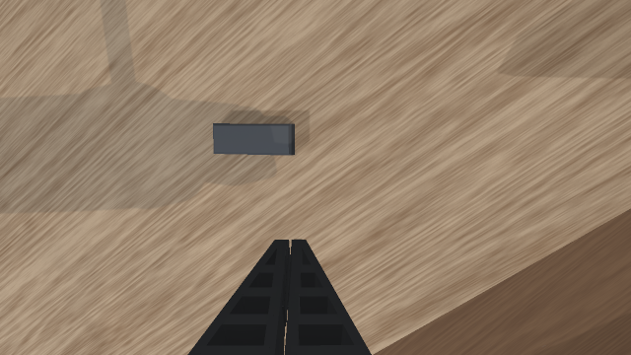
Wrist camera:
Is the spot at column 0, row 90 less than 0.67 m from the camera?
[A] Yes
[B] No
-> [A]
what depth is the block at column 253, row 138 at
[A] 0.231 m
[B] 0.448 m
-> [A]
quick q: the spot at column 549, row 108 under 0.5 m from the cam?
[A] No
[B] Yes
-> [B]
From the block at column 253, row 138, how far is the spot at column 227, row 114?
[A] 0.043 m
[B] 0.029 m
-> [B]
Which of these two is further from the camera: the spot at column 23, row 72, the spot at column 450, row 251?
[A] the spot at column 450, row 251
[B] the spot at column 23, row 72
-> [B]
Could you tell me how far apart the spot at column 23, row 72 and the spot at column 450, row 251 really are?
[A] 0.325 m
[B] 0.228 m
[C] 0.464 m
-> [A]
